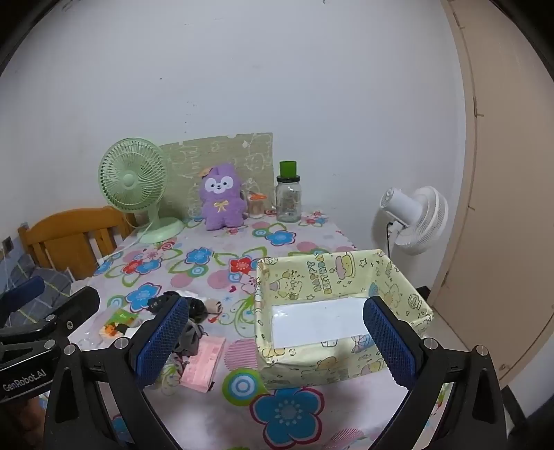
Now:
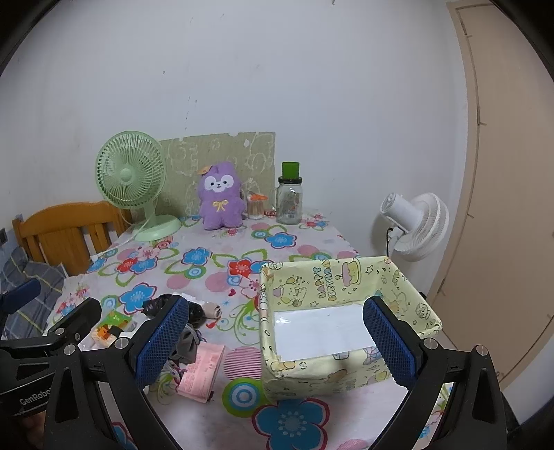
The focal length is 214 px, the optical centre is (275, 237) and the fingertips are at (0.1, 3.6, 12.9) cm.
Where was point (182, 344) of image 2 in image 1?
[185, 337]
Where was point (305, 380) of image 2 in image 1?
[296, 366]
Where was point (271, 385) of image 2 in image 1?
[265, 372]
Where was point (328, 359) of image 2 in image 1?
[317, 346]
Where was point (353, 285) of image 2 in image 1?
[347, 278]
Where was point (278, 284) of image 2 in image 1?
[274, 279]
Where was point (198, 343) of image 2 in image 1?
[200, 336]
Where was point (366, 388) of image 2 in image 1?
[360, 379]
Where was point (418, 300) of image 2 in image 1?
[410, 291]
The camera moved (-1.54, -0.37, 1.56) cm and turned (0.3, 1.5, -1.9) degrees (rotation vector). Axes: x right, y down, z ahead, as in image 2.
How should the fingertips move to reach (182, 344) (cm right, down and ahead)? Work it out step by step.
Match in image 1: (185, 337)
Lens distortion: too large to triangulate
Depth by eye ≈ 22.4 cm
Right of the camera ≈ -11.5 cm
Down from the camera ≈ 13.4 cm
From the fingertips = (right, down, depth) - fingertips = (-11.5, 13.4, 22.4) - (0.1, 3.6, 12.9) = (-11.6, 9.8, 9.5) cm
Between the fingers? no
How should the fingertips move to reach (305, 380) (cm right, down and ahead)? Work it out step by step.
Match in image 1: (296, 366)
Lens distortion: too large to triangulate
Depth by eye ≈ 15.3 cm
Right of the camera ≈ 2.6 cm
Down from the camera ≈ 12.3 cm
From the fingertips = (right, down, depth) - fingertips = (2.6, 12.3, 15.3) - (0.1, 3.6, 12.9) = (2.5, 8.7, 2.4) cm
Between the fingers? no
